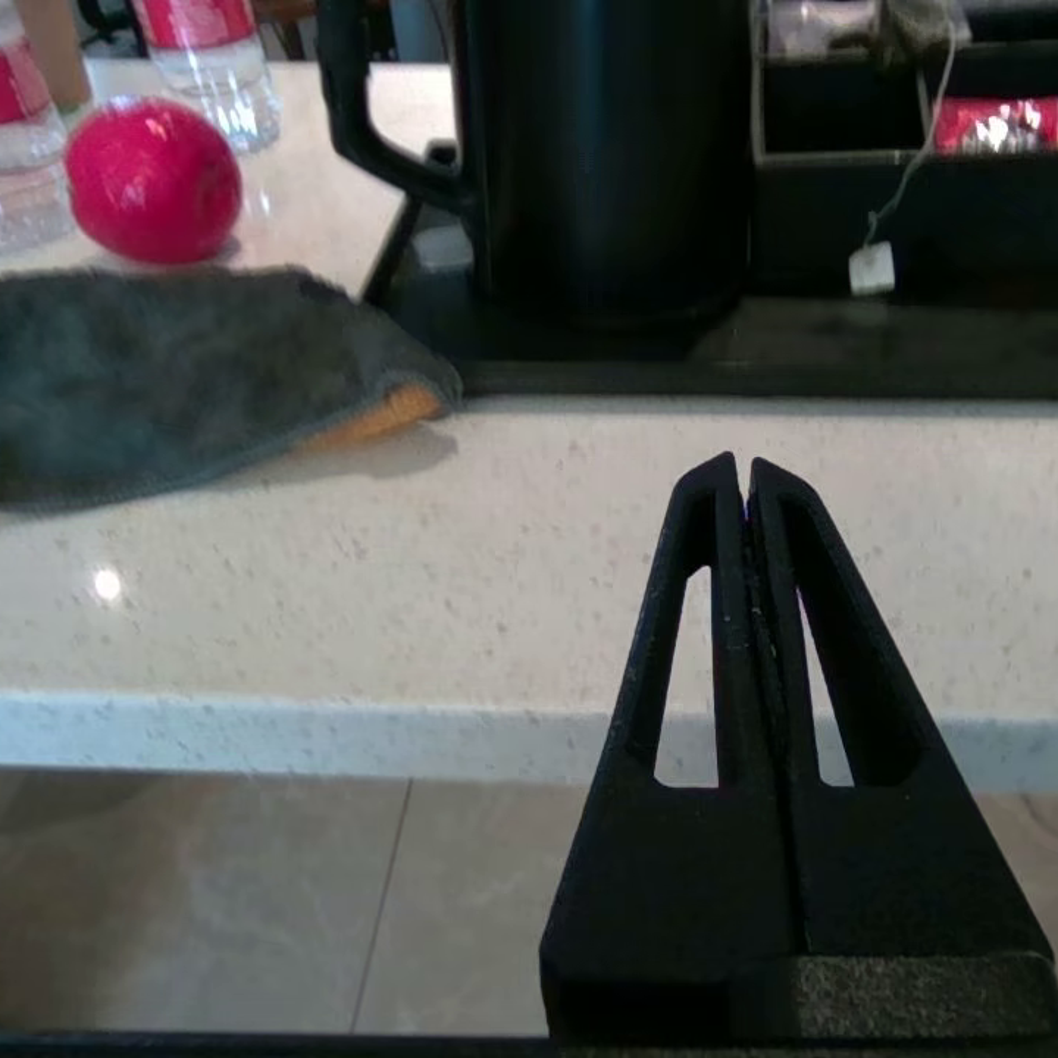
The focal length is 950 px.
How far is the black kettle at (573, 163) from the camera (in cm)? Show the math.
Real span ≈ 17.4 cm
Edge pixels: (354, 163), (750, 163)
Span in the image = 750 - 354 = 396 px
Depth = focal length × real span / span in the image = 950 × 17.4 / 396 = 41.7 cm
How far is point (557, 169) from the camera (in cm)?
40.0
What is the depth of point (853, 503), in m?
0.347
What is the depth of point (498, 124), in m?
0.397
